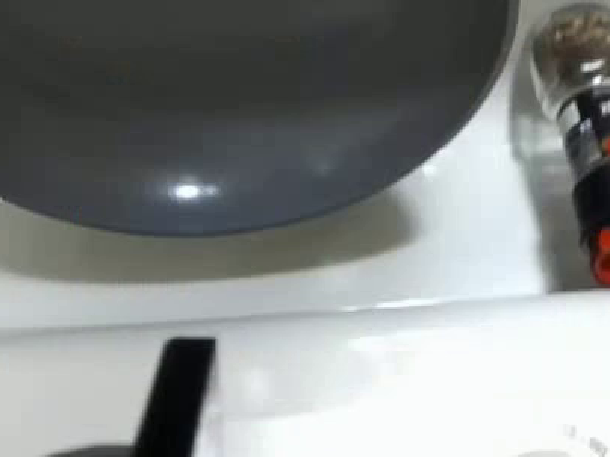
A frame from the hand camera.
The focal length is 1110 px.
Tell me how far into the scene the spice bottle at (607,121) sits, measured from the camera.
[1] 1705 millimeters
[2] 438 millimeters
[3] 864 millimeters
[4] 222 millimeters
[2] 438 millimeters
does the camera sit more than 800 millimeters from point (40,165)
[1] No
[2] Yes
[1] No
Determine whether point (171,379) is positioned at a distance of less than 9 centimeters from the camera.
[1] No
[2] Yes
[1] No
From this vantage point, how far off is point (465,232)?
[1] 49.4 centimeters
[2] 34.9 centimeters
[1] 49.4 centimeters
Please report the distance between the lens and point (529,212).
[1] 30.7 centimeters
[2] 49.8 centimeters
[2] 49.8 centimeters
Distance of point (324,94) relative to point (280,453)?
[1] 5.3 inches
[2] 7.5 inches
[1] 5.3 inches
